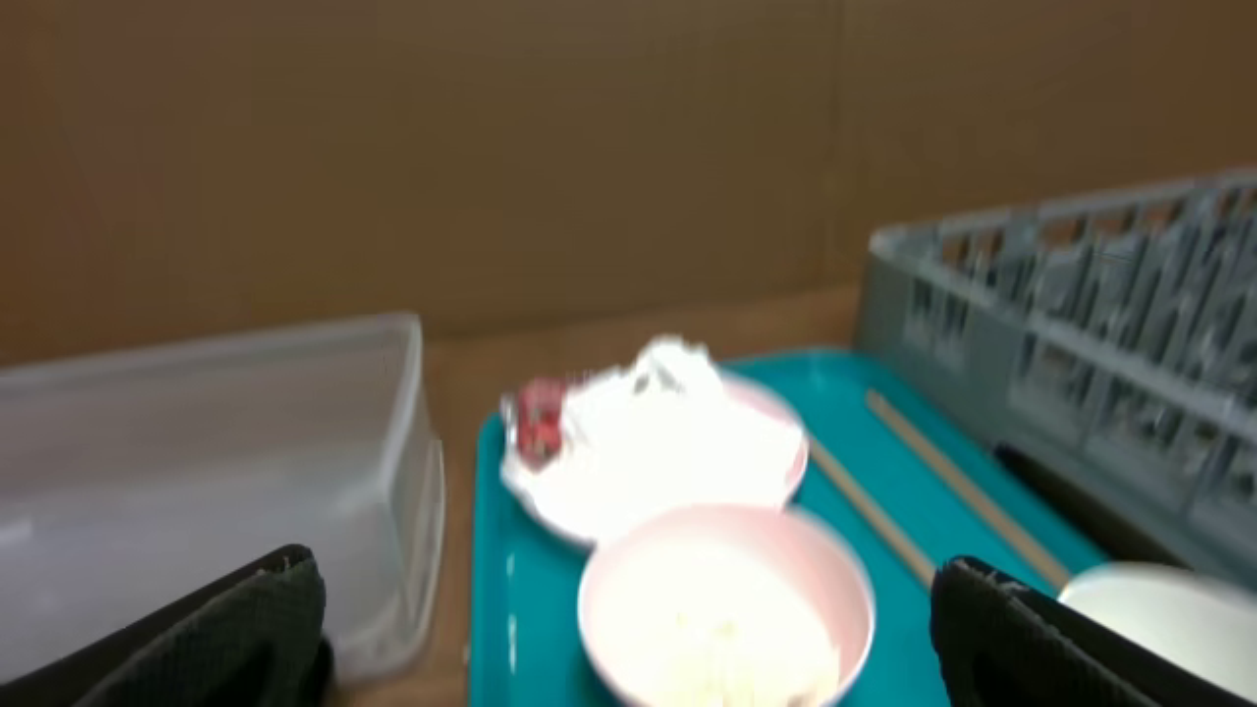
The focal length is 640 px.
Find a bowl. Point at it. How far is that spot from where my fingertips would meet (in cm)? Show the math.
Where the fingertips would meet: pixel (624, 581), depth ≈ 9.5 cm
Bowl: pixel (713, 558), depth ≈ 30.9 cm
Forward = object depth - fingertip depth = 30.9 - 9.5 = 21.4 cm
Right of the fingertips ≈ 4.1 cm
Down from the fingertips ≈ 6.4 cm
Straight-line distance = sqrt(forward^2 + right^2 + down^2) = sqrt(21.4^2 + 4.1^2 + 6.4^2) = 22.7 cm
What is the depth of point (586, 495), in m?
0.369
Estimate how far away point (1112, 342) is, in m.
0.497
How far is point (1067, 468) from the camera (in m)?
0.340
